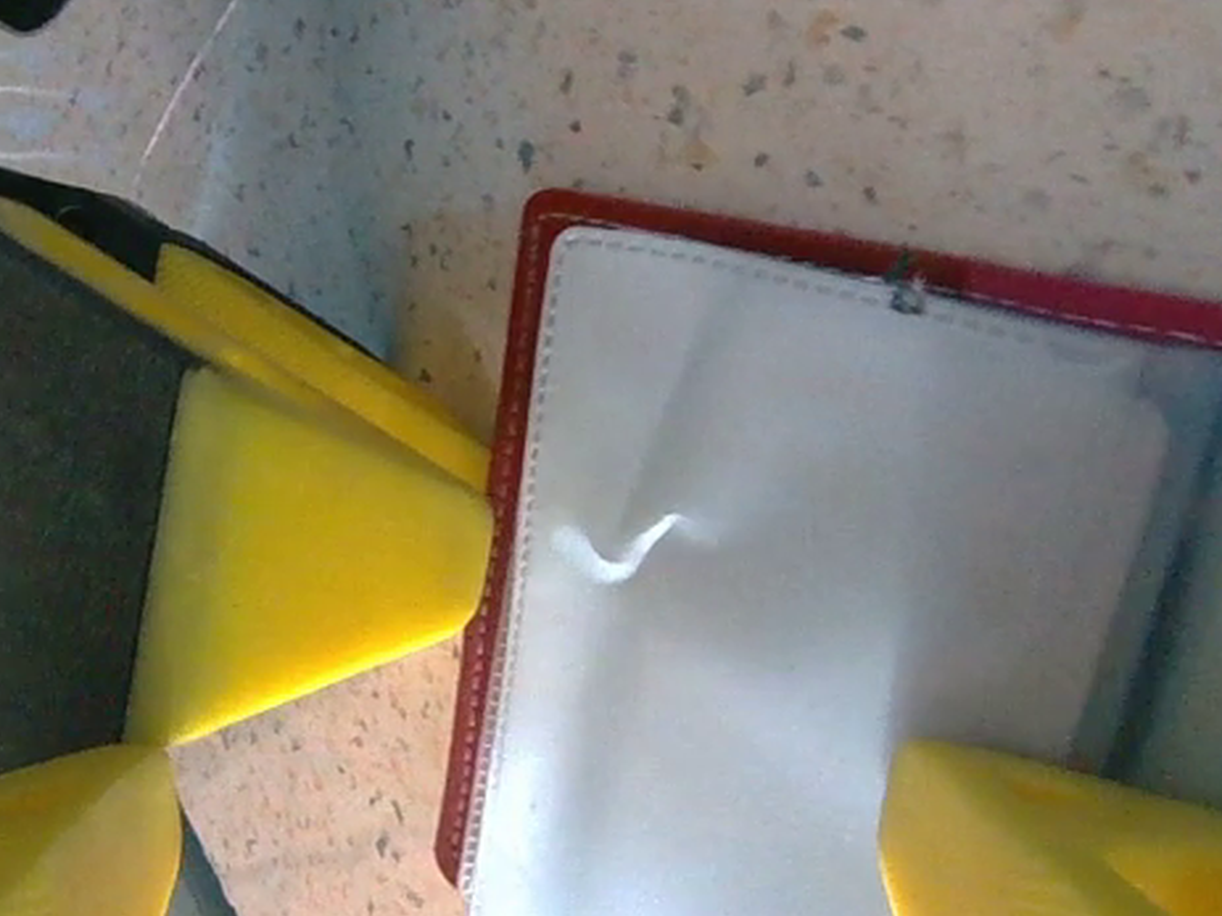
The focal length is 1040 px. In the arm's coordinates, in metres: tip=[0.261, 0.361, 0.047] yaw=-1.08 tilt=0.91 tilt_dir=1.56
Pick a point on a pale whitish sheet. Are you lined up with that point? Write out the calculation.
Pale whitish sheet: at (824, 663)
Where the gripper would land if lowered vertically: (768, 697)
Gap right in the picture ≈ 0.006 m
Gap up in the picture ≈ 0.006 m
Picture right, in the arm's axes = (cos(yaw), sin(yaw)) = (cos(-1.08), sin(-1.08)) = (0.471, -0.882)
Picture up, in the arm's axes = (-sin(yaw), cos(yaw)) = (0.882, 0.471)
Move = gap right × picture right + gap up × picture up = 0.006 × (0.471, -0.882) + 0.006 × (0.882, 0.471) = (0.008, -0.002) m
Goal = tip + move = (0.261, 0.361) + (0.008, -0.002) = (0.269, 0.359) m
Distance to move = √(0.008² + (-0.002)²) = 0.008 m
Lined up (within 0.02 m)? 0.008 < 0.02, so yes
